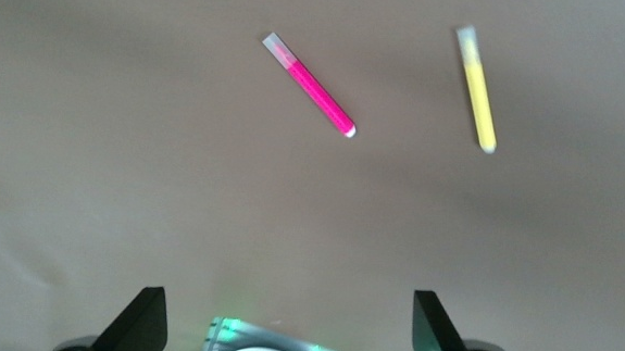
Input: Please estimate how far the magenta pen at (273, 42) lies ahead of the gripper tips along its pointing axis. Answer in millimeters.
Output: 267
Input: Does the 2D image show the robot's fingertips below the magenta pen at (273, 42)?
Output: yes
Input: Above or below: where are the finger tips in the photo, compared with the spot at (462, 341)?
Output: above
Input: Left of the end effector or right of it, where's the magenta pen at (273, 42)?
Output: left
